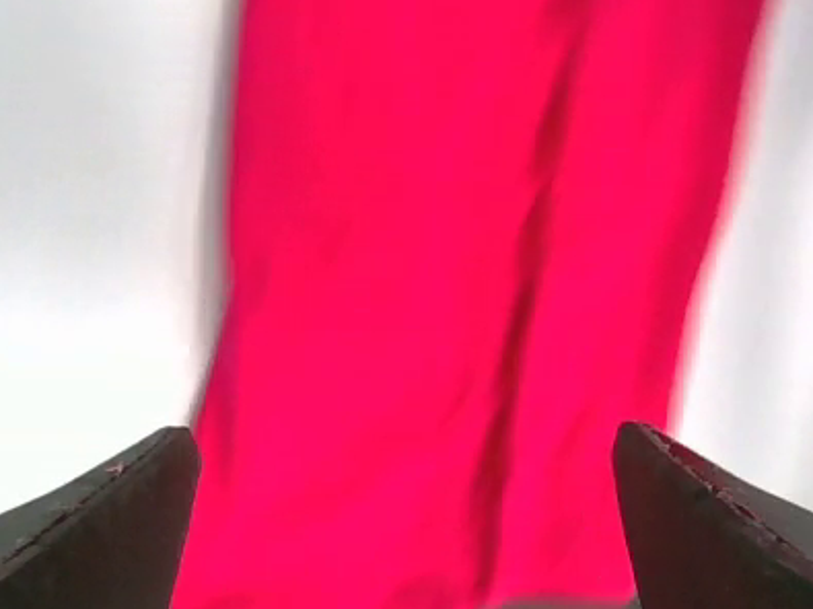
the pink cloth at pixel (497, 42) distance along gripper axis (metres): 0.167
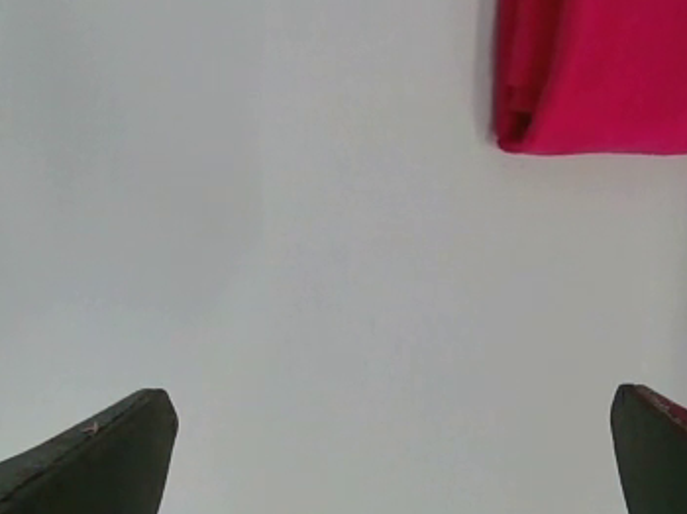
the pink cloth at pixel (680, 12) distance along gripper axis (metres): 0.229
